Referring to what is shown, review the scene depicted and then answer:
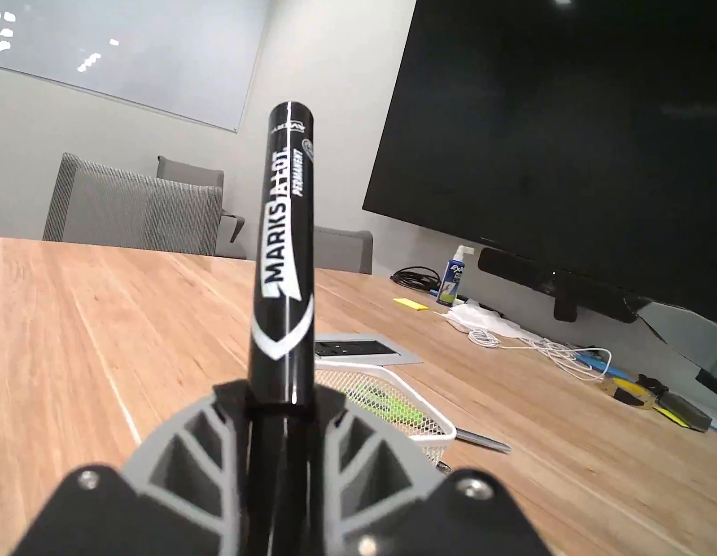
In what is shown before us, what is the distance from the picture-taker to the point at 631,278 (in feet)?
3.603

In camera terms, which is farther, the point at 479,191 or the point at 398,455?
the point at 479,191

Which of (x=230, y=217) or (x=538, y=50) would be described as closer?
(x=538, y=50)

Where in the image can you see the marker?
[286,234]

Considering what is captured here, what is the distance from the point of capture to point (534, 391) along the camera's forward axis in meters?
0.779

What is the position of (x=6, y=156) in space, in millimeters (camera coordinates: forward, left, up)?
(1922, 1837, 657)

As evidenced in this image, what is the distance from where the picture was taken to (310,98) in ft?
7.463

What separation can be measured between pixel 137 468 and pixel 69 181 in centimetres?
118.8

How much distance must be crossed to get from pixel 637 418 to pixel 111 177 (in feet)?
4.284

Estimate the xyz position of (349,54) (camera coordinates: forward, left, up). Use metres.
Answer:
(2.091, 0.022, 1.092)

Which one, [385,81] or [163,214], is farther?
[385,81]

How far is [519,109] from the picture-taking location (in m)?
1.331

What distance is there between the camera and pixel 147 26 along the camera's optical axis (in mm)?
2217

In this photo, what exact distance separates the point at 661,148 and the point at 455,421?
93.7 centimetres

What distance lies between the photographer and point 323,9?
226.1cm

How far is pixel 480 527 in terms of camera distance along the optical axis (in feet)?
0.221

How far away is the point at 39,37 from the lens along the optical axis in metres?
1.865

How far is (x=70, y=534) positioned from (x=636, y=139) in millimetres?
1345
